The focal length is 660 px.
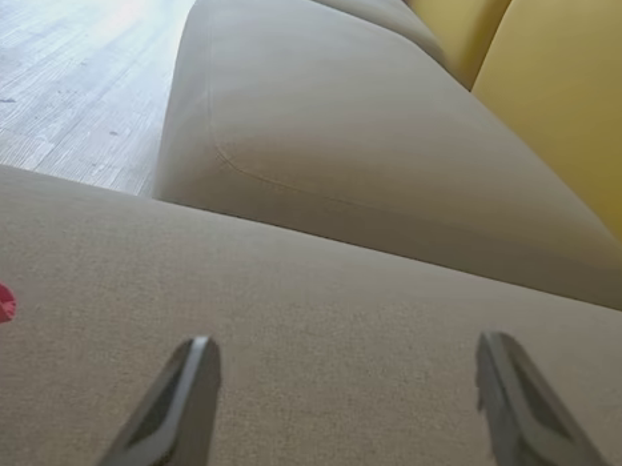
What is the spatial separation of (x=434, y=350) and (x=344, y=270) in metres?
0.084

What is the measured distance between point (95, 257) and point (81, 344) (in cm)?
7.4

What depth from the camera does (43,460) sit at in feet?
0.767

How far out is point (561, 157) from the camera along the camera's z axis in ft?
3.509

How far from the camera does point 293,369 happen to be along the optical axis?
1.032ft

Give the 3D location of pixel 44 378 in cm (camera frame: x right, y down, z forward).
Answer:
(-10.8, 5.9, 26.6)

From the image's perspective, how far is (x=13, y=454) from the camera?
23.3 cm

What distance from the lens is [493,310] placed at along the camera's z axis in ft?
1.411

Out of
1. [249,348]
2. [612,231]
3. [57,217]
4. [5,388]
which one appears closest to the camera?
[5,388]

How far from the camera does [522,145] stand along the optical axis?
989mm

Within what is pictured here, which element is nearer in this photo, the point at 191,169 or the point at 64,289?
the point at 64,289

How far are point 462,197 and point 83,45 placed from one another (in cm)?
136.9

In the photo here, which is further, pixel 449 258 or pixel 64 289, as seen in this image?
pixel 449 258

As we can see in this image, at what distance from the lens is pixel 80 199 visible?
1.350 feet

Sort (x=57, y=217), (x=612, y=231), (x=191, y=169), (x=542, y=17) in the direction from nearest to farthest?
(x=57, y=217)
(x=191, y=169)
(x=612, y=231)
(x=542, y=17)

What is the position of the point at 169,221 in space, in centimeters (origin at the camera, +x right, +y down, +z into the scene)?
(-8.9, -0.7, 41.6)

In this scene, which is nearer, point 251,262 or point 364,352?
point 364,352

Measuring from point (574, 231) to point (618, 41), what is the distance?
16.91 inches

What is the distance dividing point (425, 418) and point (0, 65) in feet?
4.760

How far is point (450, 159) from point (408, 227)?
15.9 centimetres

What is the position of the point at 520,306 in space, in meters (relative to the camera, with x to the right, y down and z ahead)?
(0.145, 0.052, 0.446)

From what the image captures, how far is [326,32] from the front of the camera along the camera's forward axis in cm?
122.3

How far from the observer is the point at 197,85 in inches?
32.70
